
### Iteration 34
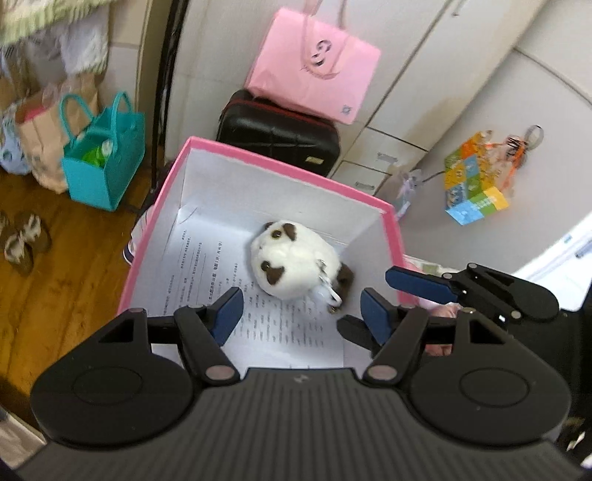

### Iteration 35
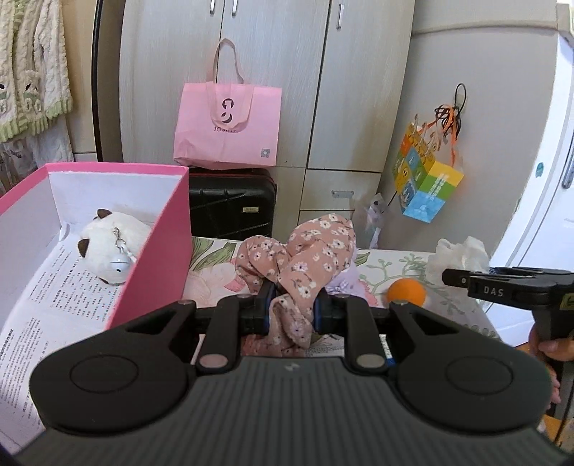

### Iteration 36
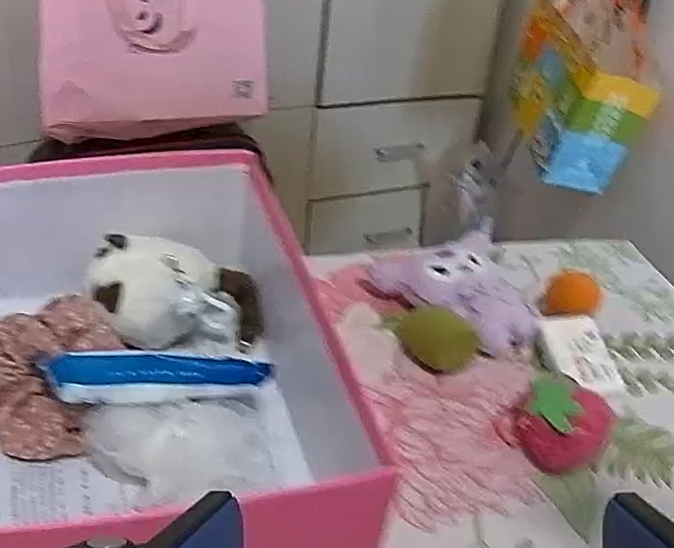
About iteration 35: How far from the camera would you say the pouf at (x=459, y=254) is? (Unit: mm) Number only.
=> 245
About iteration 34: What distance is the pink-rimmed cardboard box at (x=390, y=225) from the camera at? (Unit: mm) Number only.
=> 262
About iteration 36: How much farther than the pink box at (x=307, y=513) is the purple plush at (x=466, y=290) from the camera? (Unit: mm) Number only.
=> 250
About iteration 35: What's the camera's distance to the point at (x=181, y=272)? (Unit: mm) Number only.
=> 245
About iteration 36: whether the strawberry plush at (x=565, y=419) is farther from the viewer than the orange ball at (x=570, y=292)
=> No
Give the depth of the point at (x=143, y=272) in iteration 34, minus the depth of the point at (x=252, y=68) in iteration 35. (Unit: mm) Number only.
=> -622
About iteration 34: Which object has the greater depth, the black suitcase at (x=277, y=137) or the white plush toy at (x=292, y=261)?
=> black suitcase
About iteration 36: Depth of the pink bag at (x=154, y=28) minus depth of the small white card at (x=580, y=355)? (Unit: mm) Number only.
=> 469
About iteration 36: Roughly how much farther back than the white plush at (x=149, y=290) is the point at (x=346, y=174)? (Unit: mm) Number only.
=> 930
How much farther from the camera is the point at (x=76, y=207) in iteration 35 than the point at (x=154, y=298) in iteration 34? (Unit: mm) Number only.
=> 39
